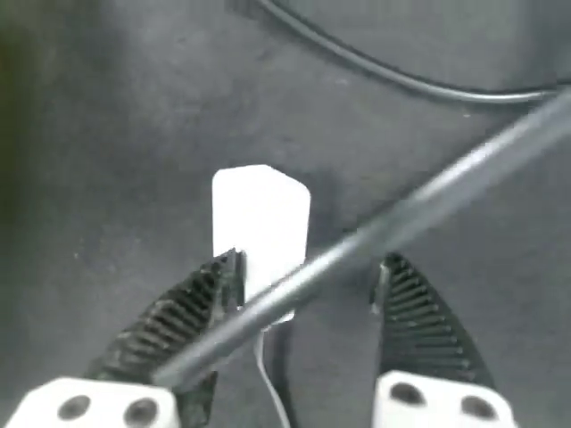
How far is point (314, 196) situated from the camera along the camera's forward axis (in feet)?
0.47

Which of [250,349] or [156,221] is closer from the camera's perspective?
[156,221]

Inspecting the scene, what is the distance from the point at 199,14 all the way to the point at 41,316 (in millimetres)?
139

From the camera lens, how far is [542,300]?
0.520 feet

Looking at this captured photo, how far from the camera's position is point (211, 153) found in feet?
0.45

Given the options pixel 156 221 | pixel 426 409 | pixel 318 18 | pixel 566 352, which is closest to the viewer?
pixel 426 409

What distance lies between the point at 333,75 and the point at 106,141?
0.08 m

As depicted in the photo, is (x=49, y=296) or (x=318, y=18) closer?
(x=318, y=18)

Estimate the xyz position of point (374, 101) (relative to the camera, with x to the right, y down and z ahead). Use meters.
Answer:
(0.029, -0.033, 0.126)

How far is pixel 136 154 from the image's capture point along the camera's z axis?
137 millimetres

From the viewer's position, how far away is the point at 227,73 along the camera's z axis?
124mm

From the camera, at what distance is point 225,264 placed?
12.1 cm

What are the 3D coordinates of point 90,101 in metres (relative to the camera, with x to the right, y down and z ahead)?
(-0.060, -0.034, 0.129)

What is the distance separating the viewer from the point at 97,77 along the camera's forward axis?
0.13 m

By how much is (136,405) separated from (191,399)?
1.3cm

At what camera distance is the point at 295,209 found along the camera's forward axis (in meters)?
0.12

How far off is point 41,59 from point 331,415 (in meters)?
0.19

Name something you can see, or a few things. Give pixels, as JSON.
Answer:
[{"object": "grey cable", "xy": [401, 215]}]
